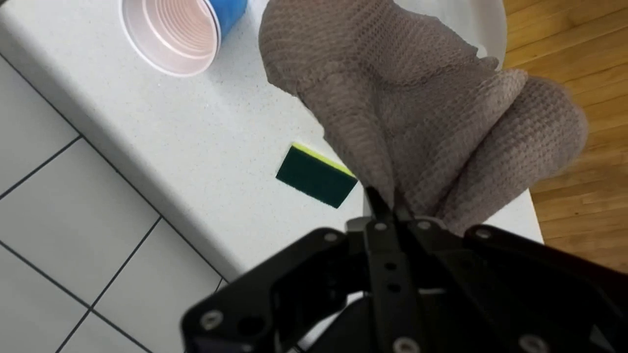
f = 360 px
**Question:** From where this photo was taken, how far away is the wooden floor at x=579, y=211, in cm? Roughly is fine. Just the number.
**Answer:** 152

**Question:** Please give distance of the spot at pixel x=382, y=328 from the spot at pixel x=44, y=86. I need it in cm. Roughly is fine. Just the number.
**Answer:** 68

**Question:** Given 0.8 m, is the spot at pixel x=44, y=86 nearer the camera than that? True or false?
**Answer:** True

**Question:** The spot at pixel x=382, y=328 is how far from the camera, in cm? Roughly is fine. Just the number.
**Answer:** 7

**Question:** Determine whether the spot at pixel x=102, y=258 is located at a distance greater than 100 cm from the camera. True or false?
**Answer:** False

